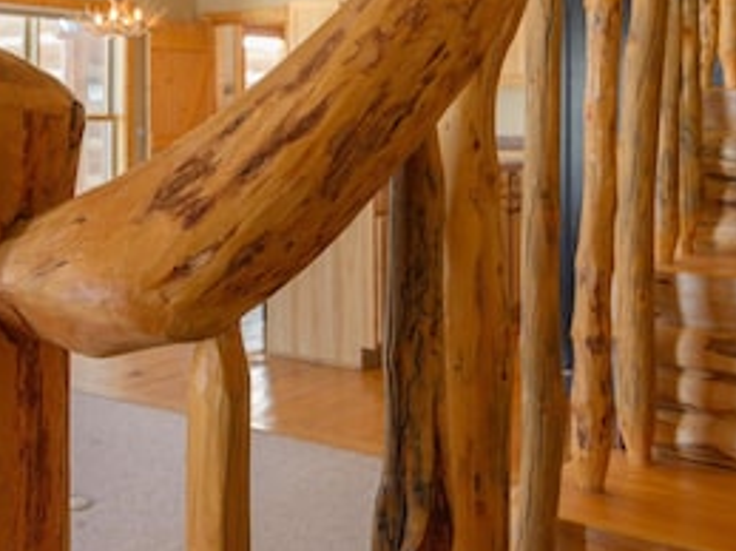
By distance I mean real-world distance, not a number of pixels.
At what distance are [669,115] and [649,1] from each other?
239 mm

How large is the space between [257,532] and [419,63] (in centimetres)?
288

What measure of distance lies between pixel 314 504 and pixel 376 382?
203cm

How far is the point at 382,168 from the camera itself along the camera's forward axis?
56 cm

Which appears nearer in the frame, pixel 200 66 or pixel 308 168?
pixel 308 168

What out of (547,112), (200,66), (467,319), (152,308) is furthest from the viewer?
(200,66)

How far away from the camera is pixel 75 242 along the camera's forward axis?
47 centimetres

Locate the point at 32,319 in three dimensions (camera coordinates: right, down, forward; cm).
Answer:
(-15, 2, 47)

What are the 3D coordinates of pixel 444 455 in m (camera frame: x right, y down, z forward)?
(0.05, 0.12, 0.74)

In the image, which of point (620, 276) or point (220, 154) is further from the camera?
point (620, 276)

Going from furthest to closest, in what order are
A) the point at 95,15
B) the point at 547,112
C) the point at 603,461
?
the point at 95,15
the point at 603,461
the point at 547,112

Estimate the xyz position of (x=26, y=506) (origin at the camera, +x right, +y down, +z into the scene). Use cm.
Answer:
(-16, 11, 50)

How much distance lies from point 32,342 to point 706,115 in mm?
1488

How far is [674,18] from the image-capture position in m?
1.46

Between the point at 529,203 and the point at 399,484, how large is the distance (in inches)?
19.2

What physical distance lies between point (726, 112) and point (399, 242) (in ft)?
4.06

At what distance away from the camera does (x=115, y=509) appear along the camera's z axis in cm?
341

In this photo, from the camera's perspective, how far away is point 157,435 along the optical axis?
13.9 feet

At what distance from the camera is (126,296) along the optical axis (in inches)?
18.2

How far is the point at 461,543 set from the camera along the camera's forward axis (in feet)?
2.58

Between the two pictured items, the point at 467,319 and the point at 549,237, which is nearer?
the point at 467,319

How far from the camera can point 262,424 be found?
183 inches

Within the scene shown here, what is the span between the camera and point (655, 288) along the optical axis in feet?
4.81
